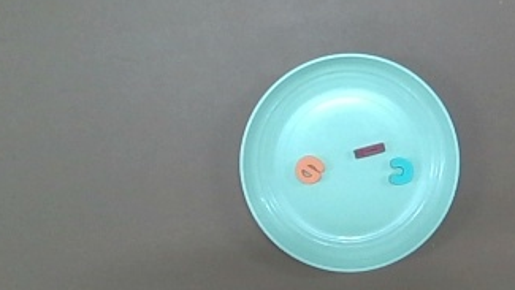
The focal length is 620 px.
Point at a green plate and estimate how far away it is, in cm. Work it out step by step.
Position in the image: (354, 213)
Edge pixels: (240, 163), (458, 163)
Apparent size = 458 - 240 = 218 px
Real size ≈ 19.7 cm
Depth = focal length * real size / apparent size = 620 * 19.7 / 218 = 56.0 cm
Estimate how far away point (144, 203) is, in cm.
56.9
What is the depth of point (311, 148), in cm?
56.9
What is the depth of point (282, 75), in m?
0.570
